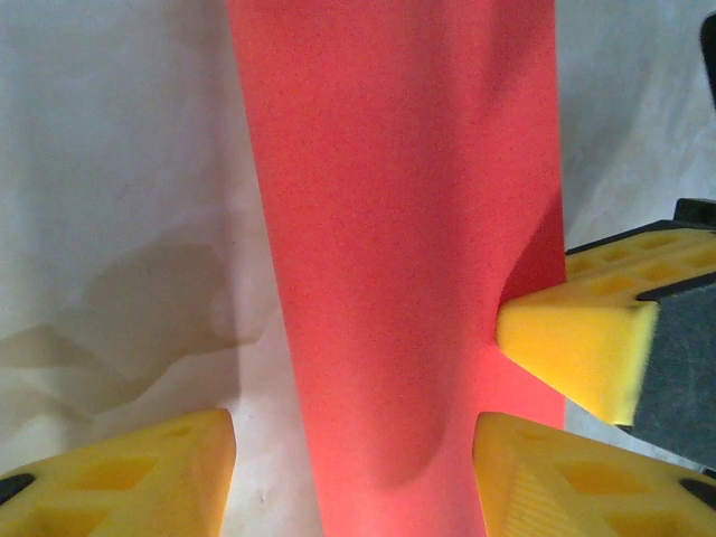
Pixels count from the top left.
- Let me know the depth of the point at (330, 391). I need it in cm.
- Roughly 10.7 centimeters.
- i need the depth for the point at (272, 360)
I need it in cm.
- I'd estimate 10.1 centimeters.
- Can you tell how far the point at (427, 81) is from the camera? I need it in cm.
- It's 9.7 centimeters away.
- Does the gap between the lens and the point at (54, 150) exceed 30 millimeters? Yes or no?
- Yes
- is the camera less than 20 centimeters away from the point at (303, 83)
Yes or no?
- Yes
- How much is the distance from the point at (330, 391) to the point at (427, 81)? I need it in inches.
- It's about 3.0 inches.
